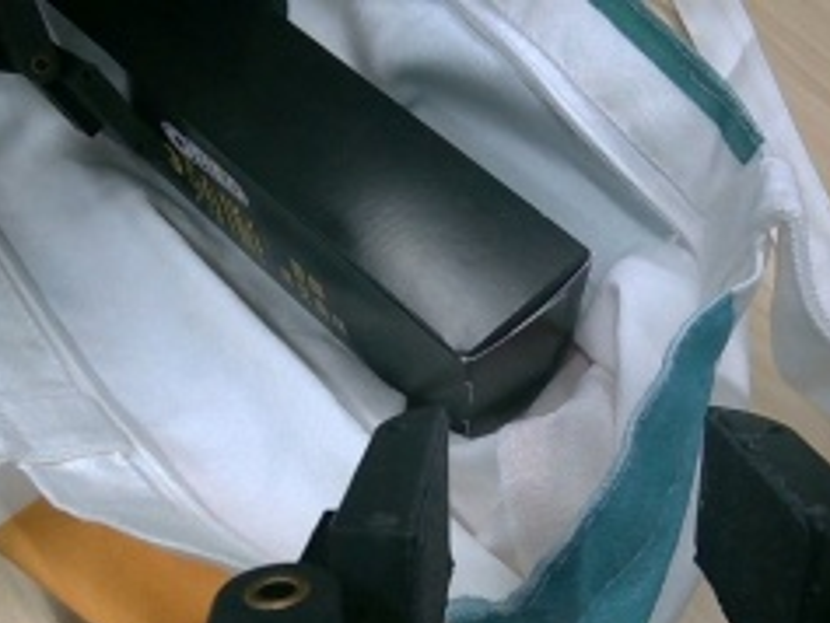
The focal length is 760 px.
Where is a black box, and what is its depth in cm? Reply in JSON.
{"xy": [425, 264], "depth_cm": 19.4}
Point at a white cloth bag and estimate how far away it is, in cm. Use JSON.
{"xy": [169, 411], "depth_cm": 20.3}
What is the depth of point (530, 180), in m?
0.23
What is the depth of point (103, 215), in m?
0.23
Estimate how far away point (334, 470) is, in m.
0.19
